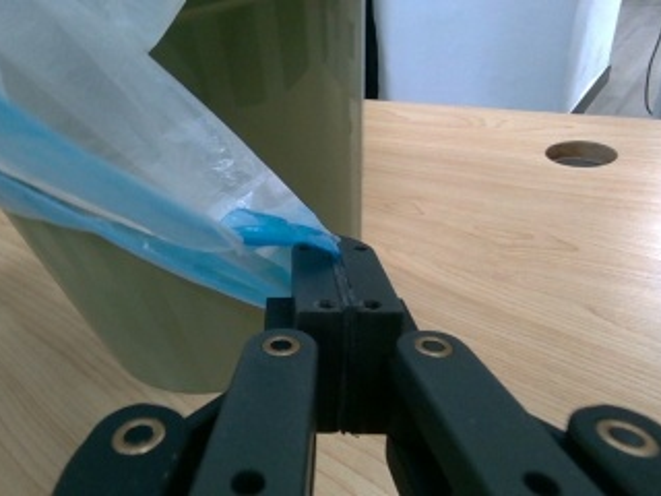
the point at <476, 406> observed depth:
6 cm
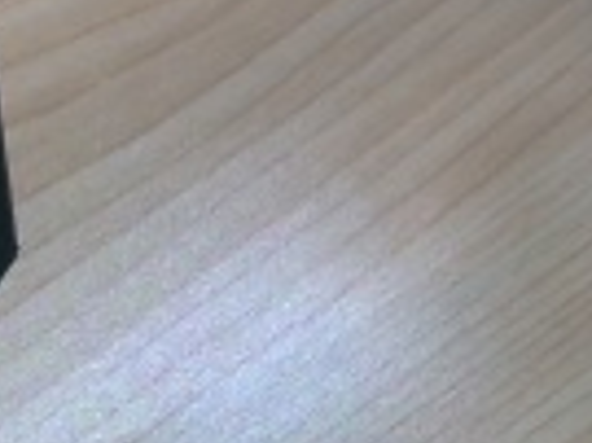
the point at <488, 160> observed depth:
17 cm
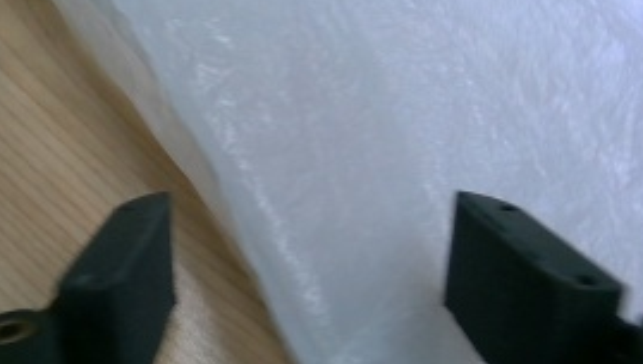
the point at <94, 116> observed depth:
13 cm
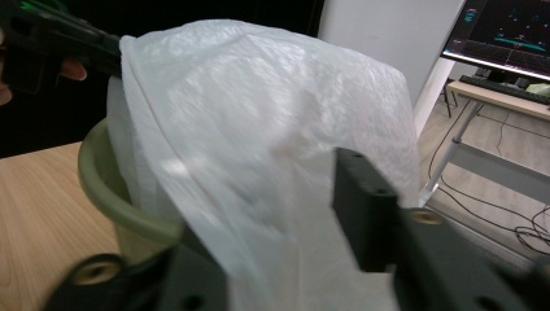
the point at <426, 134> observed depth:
274 cm
